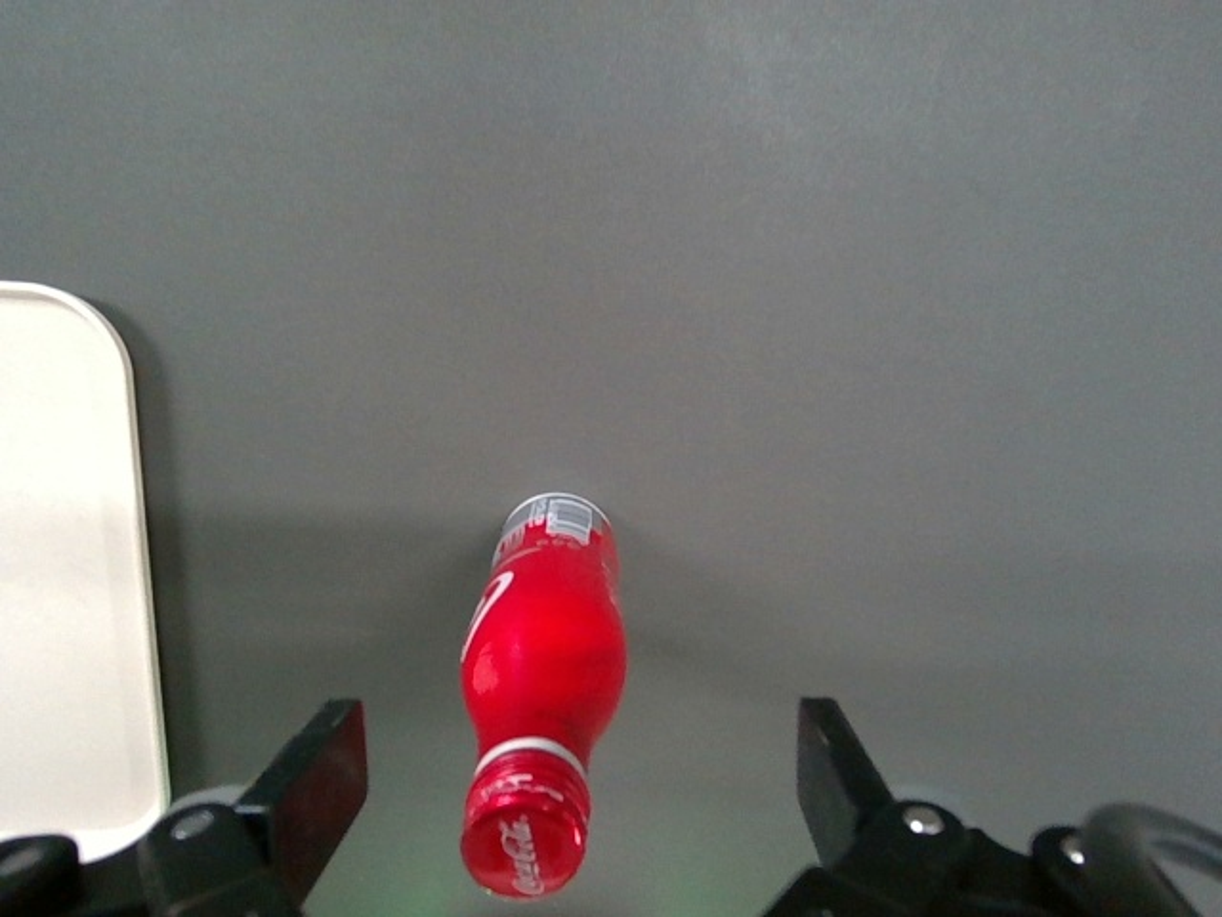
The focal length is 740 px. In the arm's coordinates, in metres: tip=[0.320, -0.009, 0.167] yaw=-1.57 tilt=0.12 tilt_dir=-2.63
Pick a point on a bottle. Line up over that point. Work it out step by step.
Bottle: pixel (543, 703)
Going straight down, the gripper lands at: (574, 597)
Gap right in the picture ≈ -0.008 m
Gap up in the picture ≈ -0.015 m
Picture right, in the arm's axes = (cos(yaw), sin(yaw)) = (cos(-1.57), sin(-1.57)) = (0.001, -1.000)
Picture up, in the arm's axes = (-sin(yaw), cos(yaw)) = (1.000, 0.001)
Move = gap right · picture right + gap up · picture up = -0.008 · (0.001, -1.000) + (-0.015) · (1.000, 0.001) = (-0.015, 0.008) m
Target = tip + move = (0.320, -0.009) + (-0.015, 0.008) = (0.305, -0.001) m
Distance to move = √((-0.015)² + 0.008²) = 0.017 m
Lined up before the move (within 0.02 m)? 0.017 < 0.02, so yes
